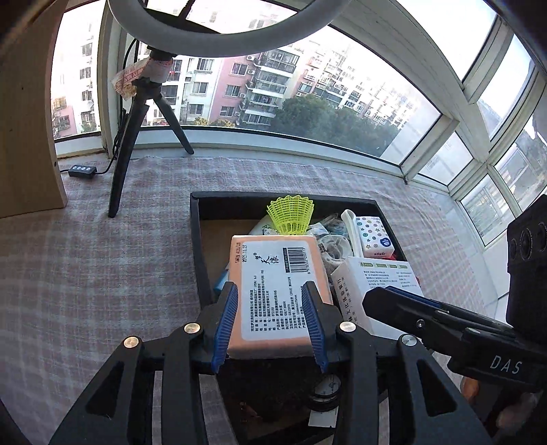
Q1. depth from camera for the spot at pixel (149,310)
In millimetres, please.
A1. 200 mm

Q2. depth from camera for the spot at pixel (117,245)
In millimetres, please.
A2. 223 mm

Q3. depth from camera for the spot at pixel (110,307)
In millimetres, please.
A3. 181 mm

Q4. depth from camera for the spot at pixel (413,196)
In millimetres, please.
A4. 626 mm

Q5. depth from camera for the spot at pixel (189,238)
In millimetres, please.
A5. 269 mm

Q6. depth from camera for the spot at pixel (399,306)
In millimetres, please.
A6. 101 mm

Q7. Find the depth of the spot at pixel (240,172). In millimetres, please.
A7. 375 mm

